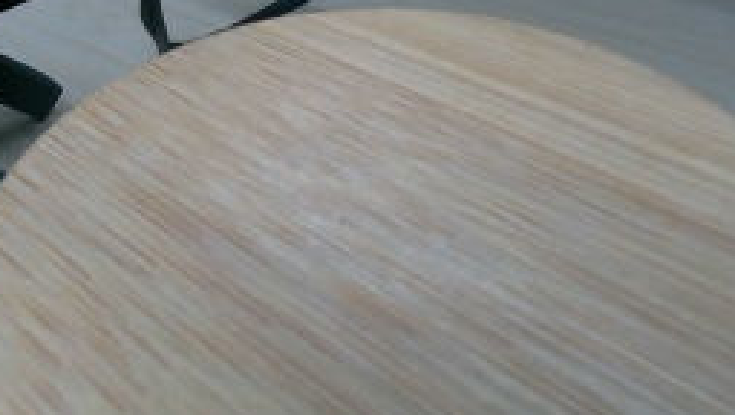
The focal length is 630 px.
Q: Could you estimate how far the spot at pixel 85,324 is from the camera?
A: Roughly 58 millimeters from the viewpoint.
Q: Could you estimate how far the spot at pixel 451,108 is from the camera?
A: Roughly 78 millimeters from the viewpoint.
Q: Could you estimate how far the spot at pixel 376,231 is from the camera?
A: Roughly 66 millimeters from the viewpoint.
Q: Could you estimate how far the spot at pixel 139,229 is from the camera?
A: Roughly 66 millimeters from the viewpoint.
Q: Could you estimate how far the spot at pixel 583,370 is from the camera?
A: Roughly 57 millimeters from the viewpoint.
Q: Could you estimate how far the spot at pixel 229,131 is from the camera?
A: Roughly 75 millimeters from the viewpoint.
